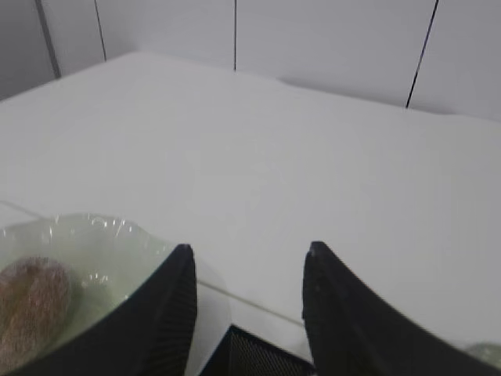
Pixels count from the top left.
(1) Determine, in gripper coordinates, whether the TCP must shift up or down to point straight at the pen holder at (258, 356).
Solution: Down
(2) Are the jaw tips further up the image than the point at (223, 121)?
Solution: No
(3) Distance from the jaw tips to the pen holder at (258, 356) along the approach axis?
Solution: Roughly 7.0 centimeters
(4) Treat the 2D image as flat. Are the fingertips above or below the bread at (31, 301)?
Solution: Above
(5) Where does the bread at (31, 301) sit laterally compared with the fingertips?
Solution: Left by 16.6 centimeters
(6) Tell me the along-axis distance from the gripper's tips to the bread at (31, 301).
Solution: Roughly 13.7 centimeters
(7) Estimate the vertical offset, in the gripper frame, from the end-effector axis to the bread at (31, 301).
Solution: Down by 14.1 centimeters
